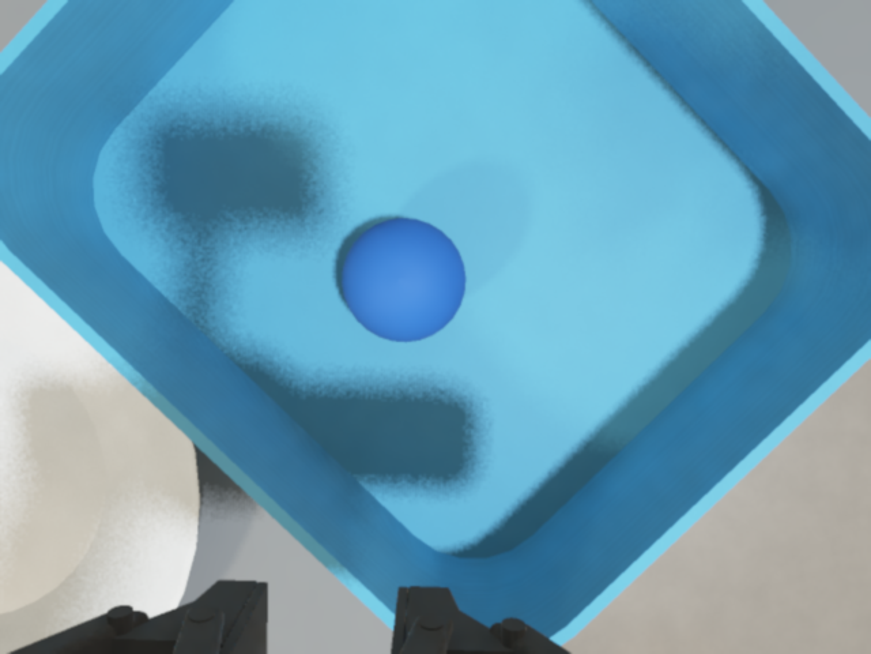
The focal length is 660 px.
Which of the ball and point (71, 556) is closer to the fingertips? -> the ball
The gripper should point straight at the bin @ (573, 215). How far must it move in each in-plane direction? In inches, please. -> 2.9 inches right and 3.7 inches up
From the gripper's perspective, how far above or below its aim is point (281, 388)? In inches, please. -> 1.1 inches up
